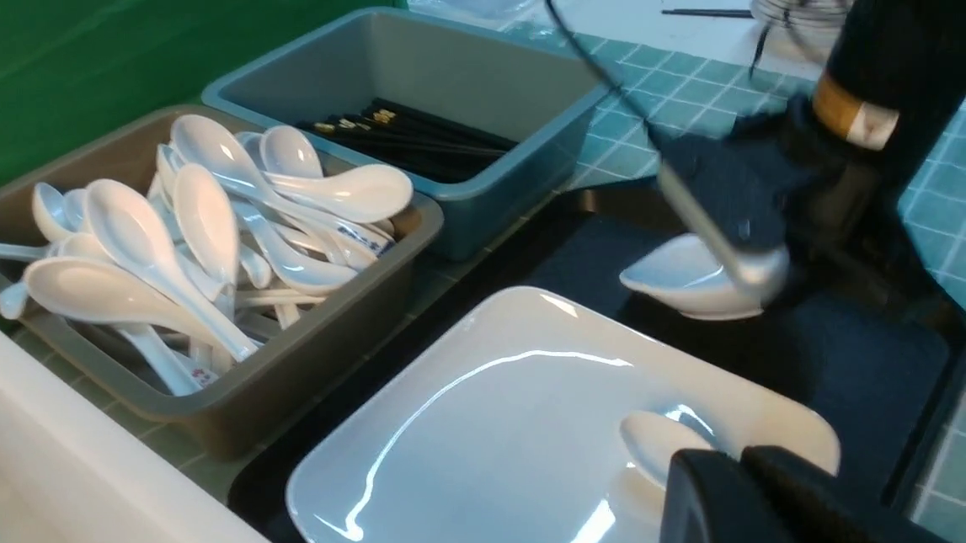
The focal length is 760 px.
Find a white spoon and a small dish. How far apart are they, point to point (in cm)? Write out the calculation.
White spoon: at (659, 437), depth ~ 43.6 cm
Small dish: at (676, 282), depth ~ 47.5 cm
Gap across the image ~ 9.3 cm
Depth gap = 47.5 - 43.6 = 3.9 cm
Total distance = sqrt(gap across the image**2 + depth gap**2) = sqrt(9.3**2 + 3.9**2) = 10.1 cm
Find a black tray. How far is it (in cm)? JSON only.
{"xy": [856, 370], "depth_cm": 47.3}
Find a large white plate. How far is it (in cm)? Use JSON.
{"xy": [494, 455], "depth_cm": 44.3}
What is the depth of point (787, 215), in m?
0.367
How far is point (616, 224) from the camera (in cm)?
60.6
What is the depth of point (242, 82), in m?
0.670
